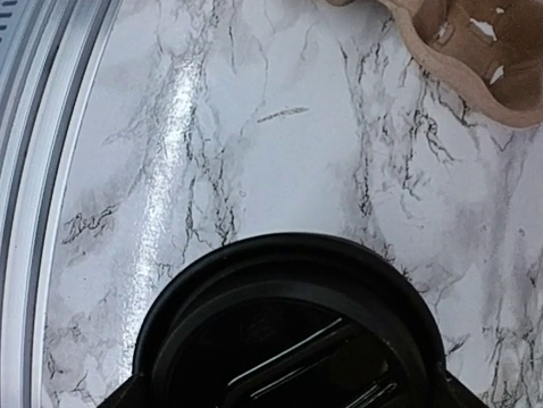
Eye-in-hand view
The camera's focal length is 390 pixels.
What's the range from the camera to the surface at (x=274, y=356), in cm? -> 9.4
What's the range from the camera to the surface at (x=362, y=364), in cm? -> 9.0
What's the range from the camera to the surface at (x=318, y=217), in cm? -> 21.0
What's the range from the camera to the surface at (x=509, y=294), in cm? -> 20.1
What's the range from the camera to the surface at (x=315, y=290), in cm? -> 8.9
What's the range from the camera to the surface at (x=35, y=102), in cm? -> 22.5
